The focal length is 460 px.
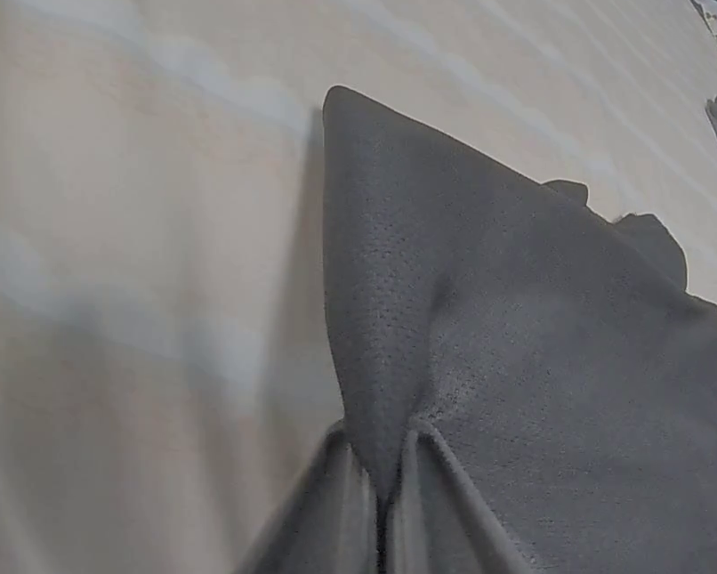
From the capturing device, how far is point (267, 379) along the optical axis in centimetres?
11.5

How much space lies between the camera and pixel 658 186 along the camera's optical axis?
306 millimetres

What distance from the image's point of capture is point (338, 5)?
162 mm

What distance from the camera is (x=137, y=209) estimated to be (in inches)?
4.11

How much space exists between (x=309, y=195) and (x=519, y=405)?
9.8 centimetres

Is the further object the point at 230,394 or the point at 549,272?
the point at 549,272

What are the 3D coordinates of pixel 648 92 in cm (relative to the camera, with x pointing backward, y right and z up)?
(-37.4, 28.6, 18.0)

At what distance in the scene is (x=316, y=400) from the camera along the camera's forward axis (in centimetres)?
12.1

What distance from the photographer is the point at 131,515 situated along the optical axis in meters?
0.09

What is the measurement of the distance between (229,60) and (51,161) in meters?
0.06

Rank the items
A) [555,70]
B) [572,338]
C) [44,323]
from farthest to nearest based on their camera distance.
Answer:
1. [555,70]
2. [572,338]
3. [44,323]

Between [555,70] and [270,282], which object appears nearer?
[270,282]

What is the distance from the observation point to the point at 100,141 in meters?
0.10

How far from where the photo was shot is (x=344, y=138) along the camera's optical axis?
12.4 centimetres

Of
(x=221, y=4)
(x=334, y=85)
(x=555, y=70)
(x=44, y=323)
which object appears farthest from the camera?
(x=555, y=70)

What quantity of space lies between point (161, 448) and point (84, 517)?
0.87 inches

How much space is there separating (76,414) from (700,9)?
1623 mm

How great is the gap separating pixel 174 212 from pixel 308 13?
97 mm

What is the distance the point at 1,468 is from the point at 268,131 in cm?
11.0

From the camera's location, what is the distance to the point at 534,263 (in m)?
0.16

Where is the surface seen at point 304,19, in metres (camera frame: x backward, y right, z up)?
(-0.151, -0.021, 0.098)

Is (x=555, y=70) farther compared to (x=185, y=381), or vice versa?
(x=555, y=70)

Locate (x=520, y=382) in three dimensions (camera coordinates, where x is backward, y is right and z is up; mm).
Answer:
(-155, 55, -34)
